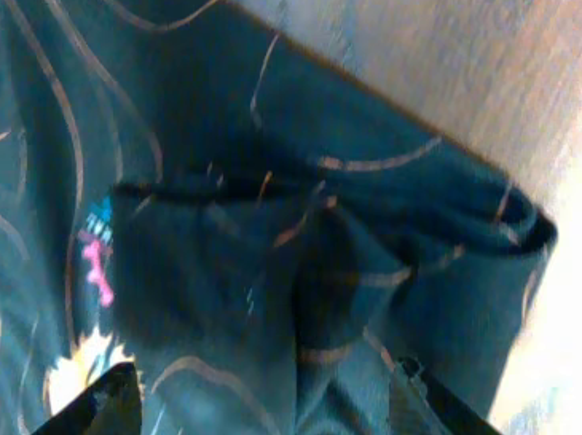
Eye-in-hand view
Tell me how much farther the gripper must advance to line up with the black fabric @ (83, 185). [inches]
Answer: Roughly 2 inches.
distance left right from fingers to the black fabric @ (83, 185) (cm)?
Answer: Should be 5 centimeters left.
